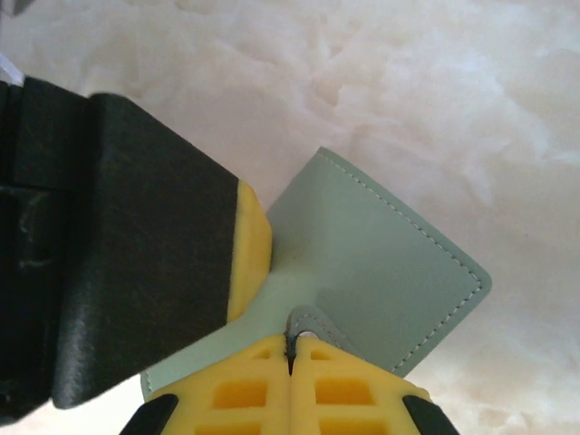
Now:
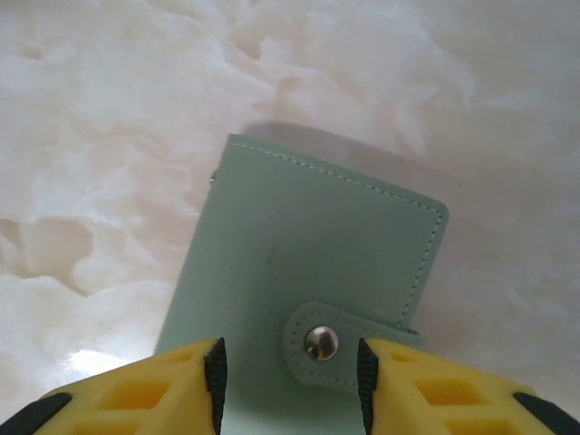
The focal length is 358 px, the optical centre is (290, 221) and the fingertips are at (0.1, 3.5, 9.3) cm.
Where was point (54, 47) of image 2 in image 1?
[153, 88]
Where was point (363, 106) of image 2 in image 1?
[433, 156]
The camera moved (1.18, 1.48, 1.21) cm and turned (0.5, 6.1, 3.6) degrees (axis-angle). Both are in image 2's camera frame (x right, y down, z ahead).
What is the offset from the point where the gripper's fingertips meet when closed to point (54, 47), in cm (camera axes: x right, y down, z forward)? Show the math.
In image 1: (153, 88)
Lens distortion: small
Corrected for the turn = (153, 88) rotated by (-0.5, -6.1, -3.6) degrees = (99, 96)
Shift in y = 96 - 47 = 49 px
Pixels from centre = 96 - 221 = -125 px
Depth = (focal length * move down - pixels from centre * move ahead) / shift = (358 * 1.48 - (-125) * 1.21) / 49 = (529.84 - (-151.25)) / 49 = 681.09 / 49 = 13.9 cm
Right of the camera ≈ -9.3 cm
Down from the camera ≈ -6.9 cm
Offset = (right, down, depth) - fingertips = (-9.3, -6.9, 13.9) - (0.1, 3.5, 9.3) = (-9.4, -10.4, 4.6) cm
Between the fingers? no
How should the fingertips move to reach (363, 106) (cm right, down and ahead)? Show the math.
In image 1: (433, 156)
Lens distortion: small
Corrected for the turn = (433, 156) rotated by (-0.5, -6.1, -3.6) degrees = (386, 154)
Shift in y = 154 - 106 = 48 px
Pixels from centre = 154 - 221 = -67 px
Depth = (focal length * move down - pixels from centre * move ahead) / shift = (358 * 1.48 - (-67) * 1.21) / 48 = (529.84 - (-81.07)) / 48 = 610.91 / 48 = 12.7 cm
Right of the camera = (x - centre x) * depth / focal length = (363 - 290) * 12.7 / 358 = 2.6 cm
Down from the camera = (y - centre y) * depth / focal length = (106 - 221) * 12.7 / 358 = -4.1 cm
Offset = (right, down, depth) - fingertips = (2.6, -4.1, 12.7) - (0.1, 3.5, 9.3) = (2.5, -7.6, 3.4) cm
Between the fingers? no
